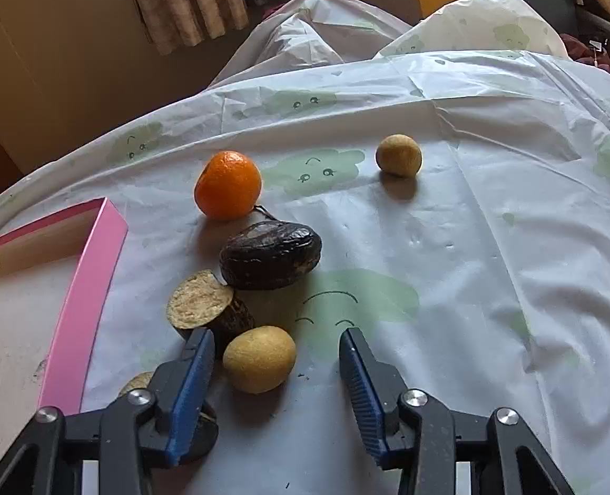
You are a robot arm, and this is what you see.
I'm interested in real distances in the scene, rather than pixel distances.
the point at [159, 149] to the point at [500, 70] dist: 34.5 cm
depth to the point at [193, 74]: 96.8 cm
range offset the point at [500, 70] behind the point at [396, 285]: 11.0 cm
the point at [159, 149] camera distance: 26.1 cm
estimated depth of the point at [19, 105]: 92.5 cm
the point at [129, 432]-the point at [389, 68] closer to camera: the point at [129, 432]
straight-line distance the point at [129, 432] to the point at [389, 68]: 32.6 cm
